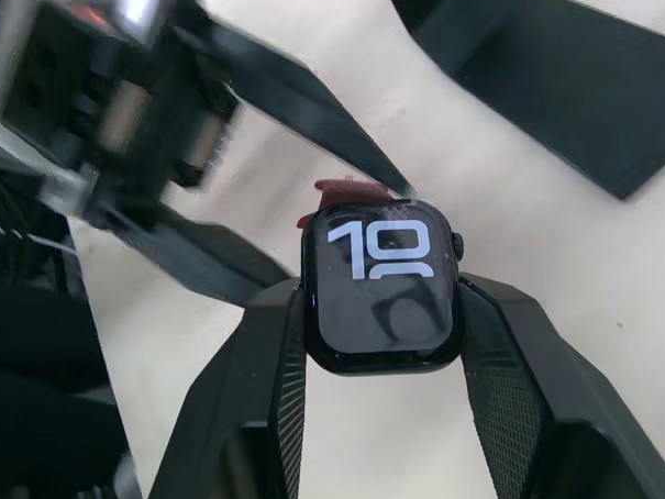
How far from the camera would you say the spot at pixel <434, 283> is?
9.3 cm

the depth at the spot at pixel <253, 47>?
11.9 cm

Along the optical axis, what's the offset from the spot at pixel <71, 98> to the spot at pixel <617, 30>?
6.8 cm

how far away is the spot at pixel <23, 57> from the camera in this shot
10.9 cm

